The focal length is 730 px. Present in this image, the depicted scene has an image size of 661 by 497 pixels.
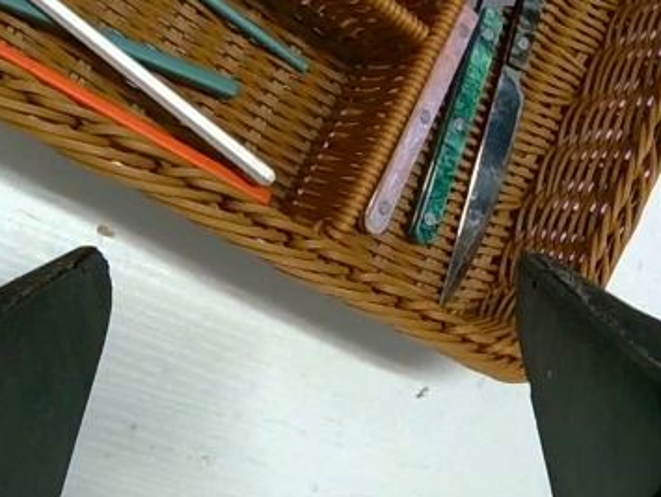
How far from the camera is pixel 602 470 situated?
0.102 m

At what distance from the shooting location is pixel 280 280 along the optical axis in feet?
1.055

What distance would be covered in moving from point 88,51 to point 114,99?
0.066 feet

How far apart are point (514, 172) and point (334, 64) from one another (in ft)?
0.356

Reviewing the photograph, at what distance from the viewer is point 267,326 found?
321 millimetres

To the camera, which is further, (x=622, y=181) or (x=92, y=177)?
(x=622, y=181)

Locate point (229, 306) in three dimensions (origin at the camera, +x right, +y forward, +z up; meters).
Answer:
(-0.042, 0.313, -0.024)

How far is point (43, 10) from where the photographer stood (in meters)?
0.252

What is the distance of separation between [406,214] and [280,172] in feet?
0.209

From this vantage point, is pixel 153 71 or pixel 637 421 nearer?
pixel 637 421

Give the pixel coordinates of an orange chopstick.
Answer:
(15, 58)

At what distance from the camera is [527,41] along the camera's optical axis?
345 mm

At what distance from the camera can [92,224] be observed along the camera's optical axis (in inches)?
11.22

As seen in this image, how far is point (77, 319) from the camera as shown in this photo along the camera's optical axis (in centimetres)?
13.3

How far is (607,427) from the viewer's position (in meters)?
0.099

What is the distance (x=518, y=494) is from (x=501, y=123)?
19.4cm

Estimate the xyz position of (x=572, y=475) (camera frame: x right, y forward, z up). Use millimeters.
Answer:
(37, 115, -35)

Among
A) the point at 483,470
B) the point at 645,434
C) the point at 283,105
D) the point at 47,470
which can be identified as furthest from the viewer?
the point at 483,470
